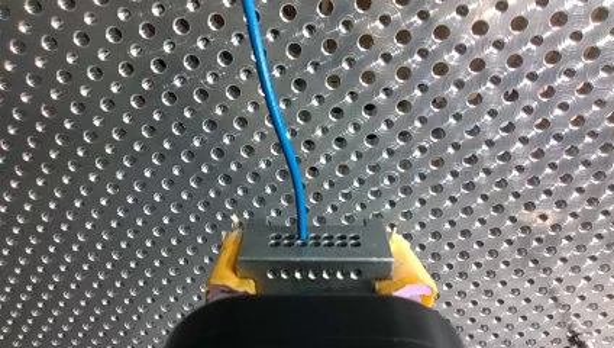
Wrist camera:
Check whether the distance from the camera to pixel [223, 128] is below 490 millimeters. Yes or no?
Yes
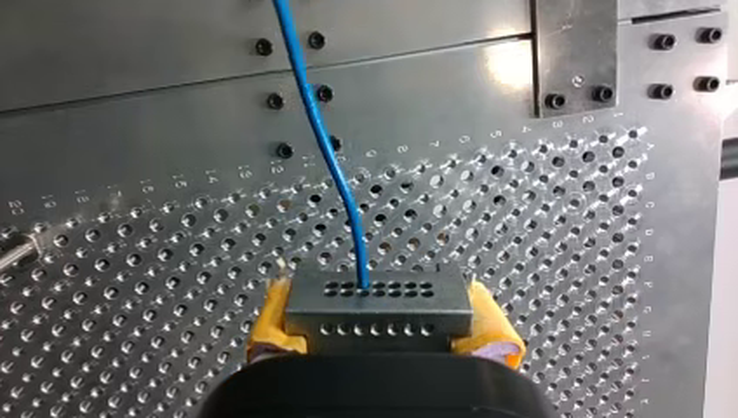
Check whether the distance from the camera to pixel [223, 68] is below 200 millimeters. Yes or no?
No
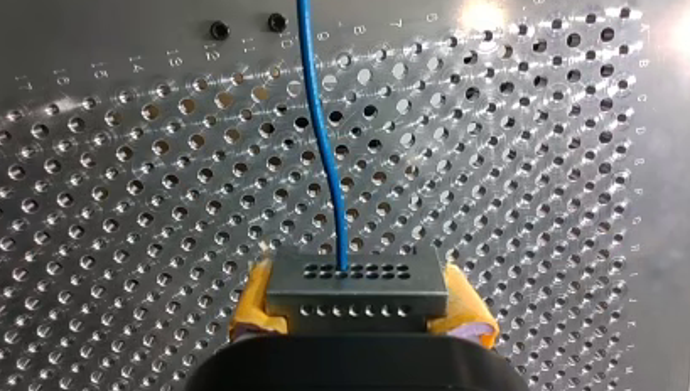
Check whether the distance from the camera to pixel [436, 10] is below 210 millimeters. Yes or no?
No
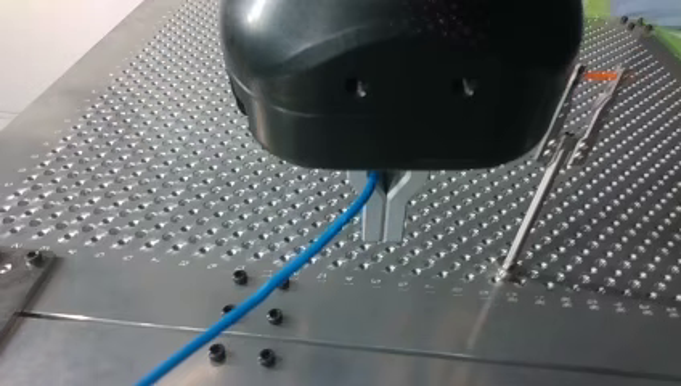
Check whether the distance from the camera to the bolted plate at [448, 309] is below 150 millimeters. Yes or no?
No
